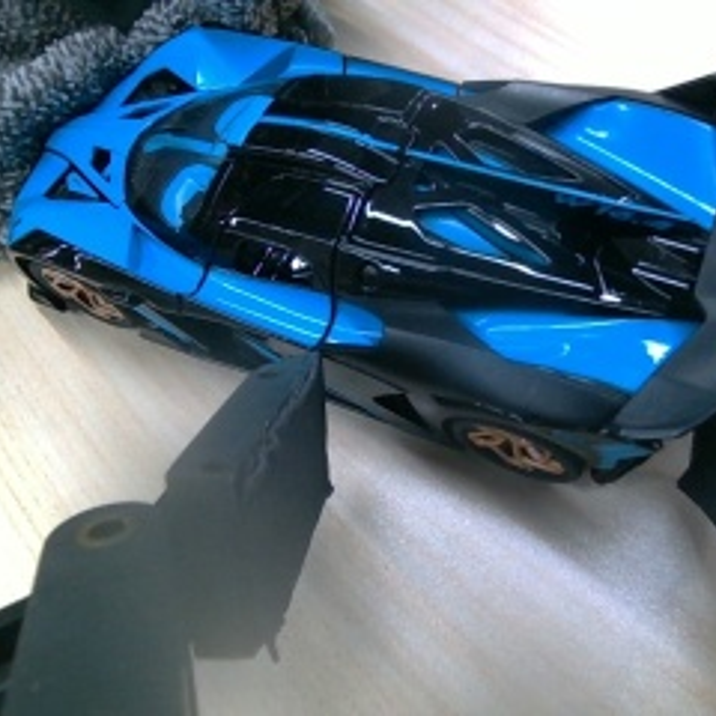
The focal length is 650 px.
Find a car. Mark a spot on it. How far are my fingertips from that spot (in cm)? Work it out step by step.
Where the fingertips would meet: at (506, 395), depth ≈ 11.2 cm
Car: at (529, 246), depth ≈ 8.6 cm
Forward = object depth − fingertip depth = 8.6 − 11.2 = -2.6 cm
Right of the fingertips ≈ 0.1 cm
Down from the fingertips ≈ -2.1 cm
Distance = √(forward² + right² + down²) = √((-2.6)² + 0.1² + (-2.1)²) = 3.3 cm
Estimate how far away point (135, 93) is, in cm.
11.8
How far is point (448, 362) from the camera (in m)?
0.092
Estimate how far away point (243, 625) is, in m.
0.071
